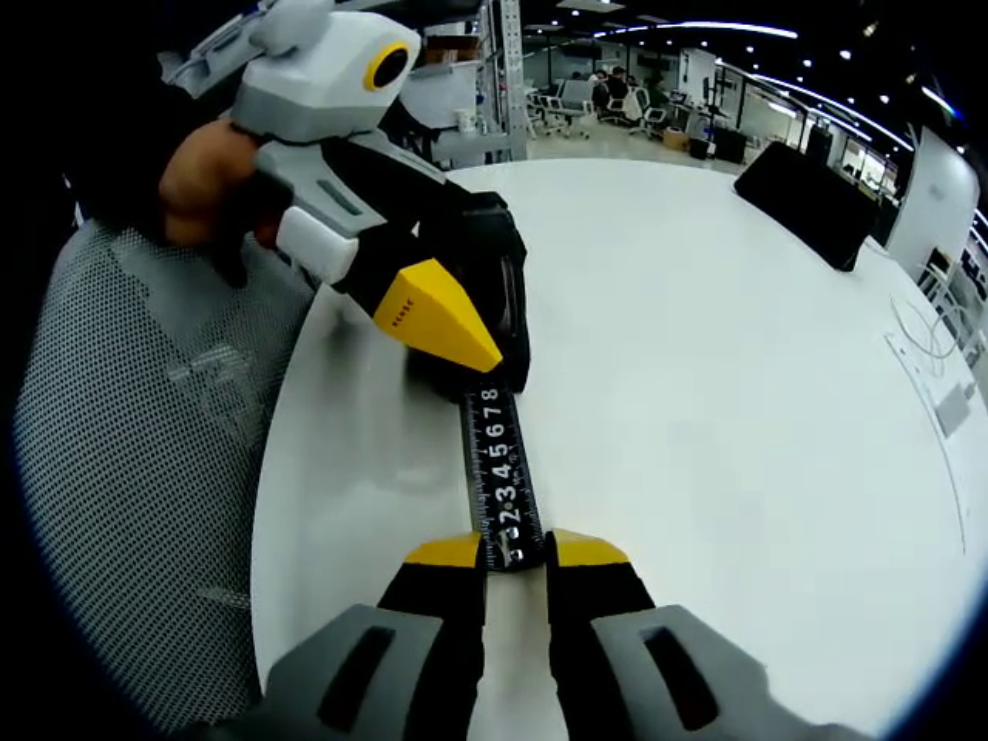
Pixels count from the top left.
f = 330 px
How wide is the tape measure near (502, 502) from the gripper's point of view? [millimetres] Just the number.
Answer: 25
